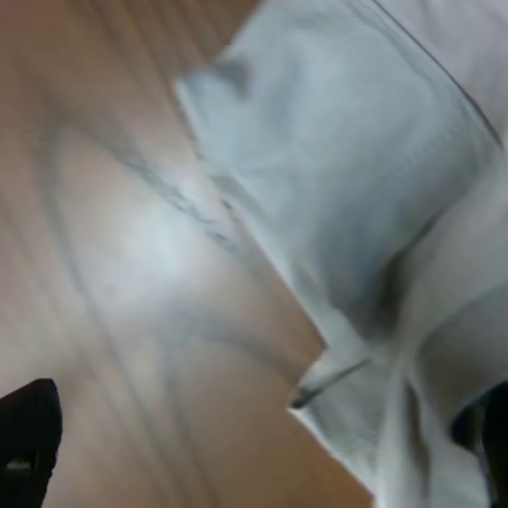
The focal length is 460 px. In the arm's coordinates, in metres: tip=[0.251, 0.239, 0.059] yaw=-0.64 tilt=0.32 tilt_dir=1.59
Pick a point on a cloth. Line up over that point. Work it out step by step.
Cloth: pixel (466, 148)
Spot straight below the gripper: (311, 320)
Offset right in the picture ~ 0.045 m
Offset up in the picture ~ 0.058 m
Picture right, in the arm's axes = (cos(yaw), sin(yaw)) = (cos(-0.64), sin(-0.64)) = (0.802, -0.597)
Picture up, in the arm's axes = (-sin(yaw), cos(yaw)) = (0.597, 0.802)
Move = offset right * picture right + offset up * picture up = 0.045 * (0.802, -0.597) + 0.058 * (0.597, 0.802) = (0.071, 0.020) m
Goal = tip + move = (0.251, 0.239) + (0.071, 0.020) = (0.322, 0.259) m
Length of the move = sqrt(0.071**2 + 0.020**2) = 0.074 m
Lined up already (within 0.02 m)? 0.074 >= 0.02, so no
